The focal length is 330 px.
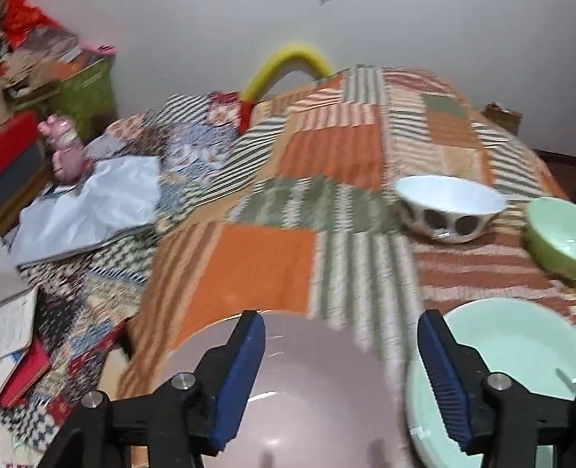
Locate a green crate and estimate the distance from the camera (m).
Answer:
(85,91), 1.225 m

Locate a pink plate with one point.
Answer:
[289,424]

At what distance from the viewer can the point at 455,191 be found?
0.420 meters

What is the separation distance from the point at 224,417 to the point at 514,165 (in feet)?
2.221

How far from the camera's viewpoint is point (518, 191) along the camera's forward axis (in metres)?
0.487

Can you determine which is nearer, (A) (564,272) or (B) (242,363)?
(B) (242,363)

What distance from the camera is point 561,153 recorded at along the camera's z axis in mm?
1742

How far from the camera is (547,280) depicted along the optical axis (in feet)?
0.969

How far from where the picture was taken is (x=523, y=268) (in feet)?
1.018

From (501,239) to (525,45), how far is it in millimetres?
1769

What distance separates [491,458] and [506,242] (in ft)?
1.267

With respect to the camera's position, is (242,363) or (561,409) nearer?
(561,409)

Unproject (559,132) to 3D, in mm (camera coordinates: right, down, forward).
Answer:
(1841, -726, 1634)

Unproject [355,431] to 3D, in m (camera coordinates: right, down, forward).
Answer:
(0.042, 0.139, 0.199)

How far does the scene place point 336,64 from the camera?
149.6 centimetres

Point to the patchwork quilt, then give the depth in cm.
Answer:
(332, 145), 53.6 cm

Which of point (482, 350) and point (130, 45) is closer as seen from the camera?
point (482, 350)

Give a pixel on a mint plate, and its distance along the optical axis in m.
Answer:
(525, 344), 0.228 m

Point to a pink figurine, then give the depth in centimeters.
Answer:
(66, 150), 80.4 centimeters

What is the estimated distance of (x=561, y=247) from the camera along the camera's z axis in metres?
0.346

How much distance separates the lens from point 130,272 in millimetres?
584

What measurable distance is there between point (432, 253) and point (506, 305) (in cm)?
10.9

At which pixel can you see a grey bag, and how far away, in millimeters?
(90,204), 680 millimeters
